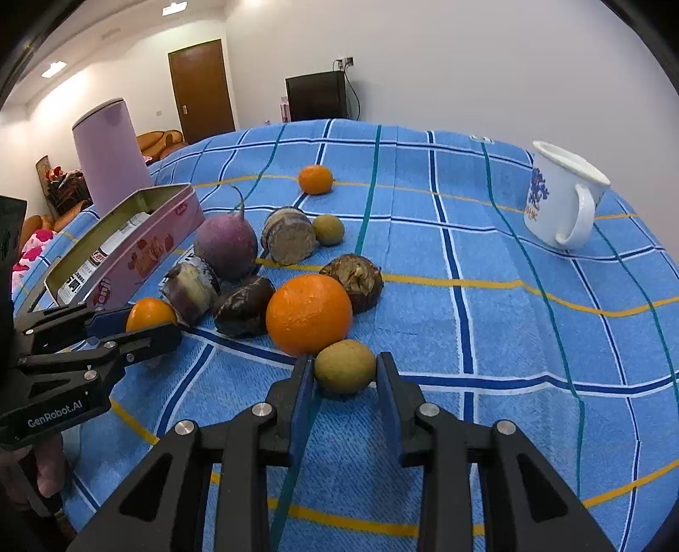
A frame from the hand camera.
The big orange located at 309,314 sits 4.8 inches from the camera.
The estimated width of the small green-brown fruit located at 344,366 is 1.1 inches.
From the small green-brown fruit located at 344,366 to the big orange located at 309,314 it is 1.2 inches.
